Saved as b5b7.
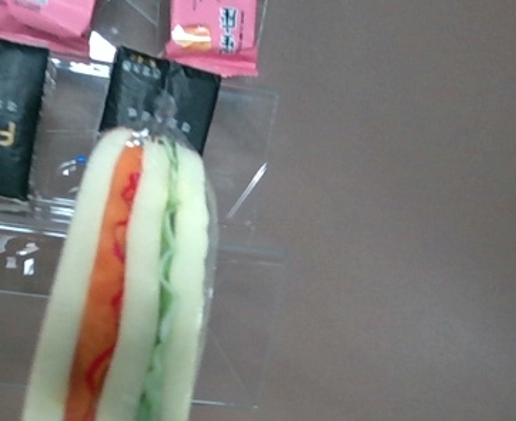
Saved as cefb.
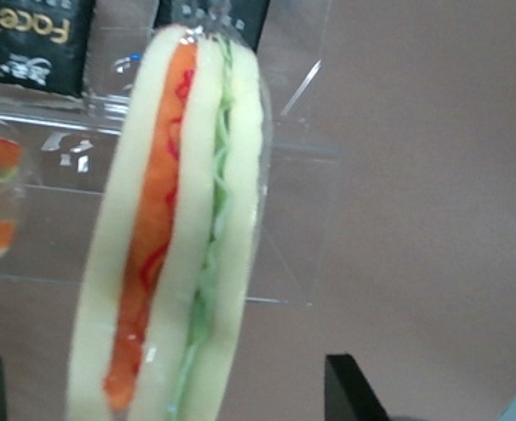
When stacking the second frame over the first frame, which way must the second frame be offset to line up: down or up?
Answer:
down
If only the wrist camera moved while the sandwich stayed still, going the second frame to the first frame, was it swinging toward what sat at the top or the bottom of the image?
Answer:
the top
